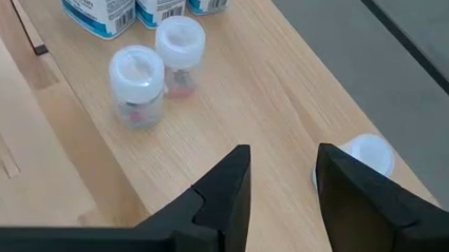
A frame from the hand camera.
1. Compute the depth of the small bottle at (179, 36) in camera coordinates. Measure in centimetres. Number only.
22.6
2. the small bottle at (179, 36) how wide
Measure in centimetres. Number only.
2.6
